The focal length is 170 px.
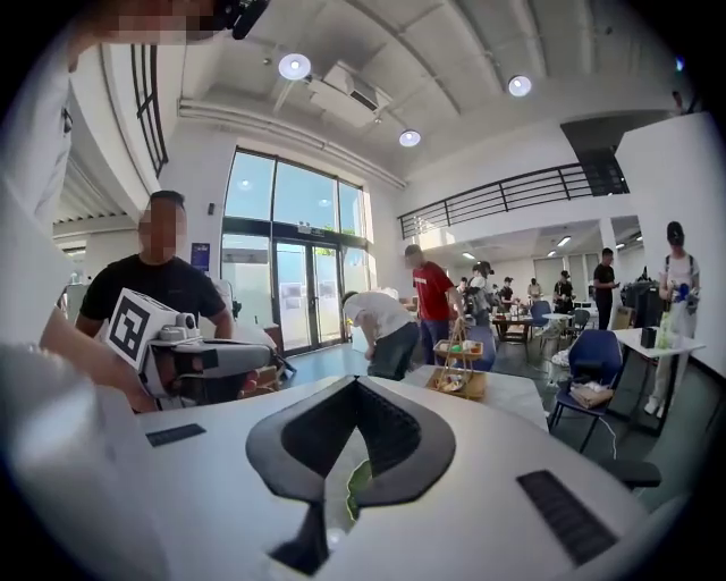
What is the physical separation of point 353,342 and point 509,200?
488.4cm

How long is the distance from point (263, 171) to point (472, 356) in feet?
14.372

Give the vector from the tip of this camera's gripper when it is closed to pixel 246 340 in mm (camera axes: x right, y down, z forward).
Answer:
(-1390, 555, 1741)

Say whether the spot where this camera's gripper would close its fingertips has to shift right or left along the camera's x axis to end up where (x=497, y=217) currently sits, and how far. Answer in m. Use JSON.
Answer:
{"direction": "right", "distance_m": 3.104}

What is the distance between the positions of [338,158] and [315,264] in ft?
9.044

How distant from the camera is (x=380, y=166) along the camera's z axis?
15.037ft

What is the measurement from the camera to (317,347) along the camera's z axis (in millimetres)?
3615

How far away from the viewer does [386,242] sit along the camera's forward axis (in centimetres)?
476.8

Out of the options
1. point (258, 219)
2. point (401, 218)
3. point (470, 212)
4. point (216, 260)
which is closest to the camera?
point (216, 260)

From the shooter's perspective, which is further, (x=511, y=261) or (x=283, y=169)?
(x=511, y=261)

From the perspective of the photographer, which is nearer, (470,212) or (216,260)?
(216,260)

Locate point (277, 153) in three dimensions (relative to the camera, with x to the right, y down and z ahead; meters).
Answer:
(-1.832, -3.050, 2.972)

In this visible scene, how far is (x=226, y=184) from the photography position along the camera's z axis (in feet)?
7.357

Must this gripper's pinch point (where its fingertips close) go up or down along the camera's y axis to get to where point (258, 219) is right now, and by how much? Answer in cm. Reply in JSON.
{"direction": "up", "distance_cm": 143.1}

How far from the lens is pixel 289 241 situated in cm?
329.0

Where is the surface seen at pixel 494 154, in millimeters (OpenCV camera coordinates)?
(3322, -3401, 2930)

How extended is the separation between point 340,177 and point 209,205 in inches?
128.75

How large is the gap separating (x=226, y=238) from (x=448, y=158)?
5.726 meters

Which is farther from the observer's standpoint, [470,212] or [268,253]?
[470,212]

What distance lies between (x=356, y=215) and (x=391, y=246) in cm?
136.6

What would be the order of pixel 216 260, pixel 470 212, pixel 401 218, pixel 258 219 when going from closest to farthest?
pixel 216 260, pixel 258 219, pixel 470 212, pixel 401 218

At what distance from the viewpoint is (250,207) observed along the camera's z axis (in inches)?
109.07

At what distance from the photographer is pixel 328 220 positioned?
12.783 ft

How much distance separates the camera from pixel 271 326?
263.9 cm

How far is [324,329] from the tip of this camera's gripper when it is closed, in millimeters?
3812

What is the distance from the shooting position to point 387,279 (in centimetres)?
472.4

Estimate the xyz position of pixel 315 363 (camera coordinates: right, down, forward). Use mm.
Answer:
(-802, 1306, 2921)
